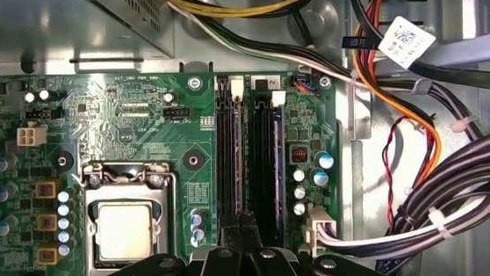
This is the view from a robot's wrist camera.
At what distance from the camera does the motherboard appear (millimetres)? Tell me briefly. Approximately 196 millimeters.
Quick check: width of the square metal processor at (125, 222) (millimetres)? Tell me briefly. Best guess: 30 millimeters.
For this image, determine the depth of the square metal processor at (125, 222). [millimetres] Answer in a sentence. I'd estimate 190 millimeters.
